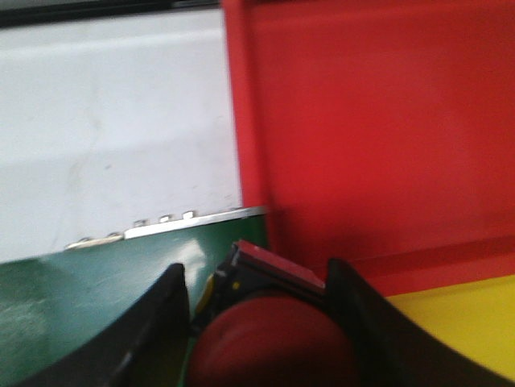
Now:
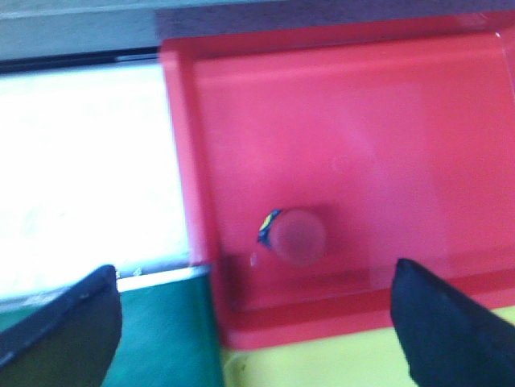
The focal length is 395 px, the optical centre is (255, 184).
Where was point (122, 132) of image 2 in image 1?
[175, 79]
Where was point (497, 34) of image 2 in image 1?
out of view
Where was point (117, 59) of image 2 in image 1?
[173, 5]
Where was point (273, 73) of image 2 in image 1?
[334, 19]
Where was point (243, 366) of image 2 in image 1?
hidden
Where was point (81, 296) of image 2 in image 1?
on the gripper
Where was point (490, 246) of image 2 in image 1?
out of view
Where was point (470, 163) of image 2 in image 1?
out of view
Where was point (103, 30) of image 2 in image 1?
out of view
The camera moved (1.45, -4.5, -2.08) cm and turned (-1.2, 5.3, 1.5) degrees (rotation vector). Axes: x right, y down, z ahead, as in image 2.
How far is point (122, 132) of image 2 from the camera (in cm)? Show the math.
Same point in image 1: (175, 79)
Lens distortion: small
Without the rotation = (175, 79) rotated by (1.2, -5.3, -1.5) degrees = (133, 70)
Parallax in y = 70 - 132 = -62 px
Pixels from centre = 70 - 184 = -114 px
Depth = (focal length * move down - pixels from centre * move ahead) / parallax = (395 * (-4.5) - (-114) * (-2.08)) / (-62) = (-1777.5 - 237.12) / (-62) = -2014.62 / (-62) = 32.5 cm
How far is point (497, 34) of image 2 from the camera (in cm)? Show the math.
Same point in image 1: out of view, so can't triangulate
Depth by eye ≈ 36.5 cm
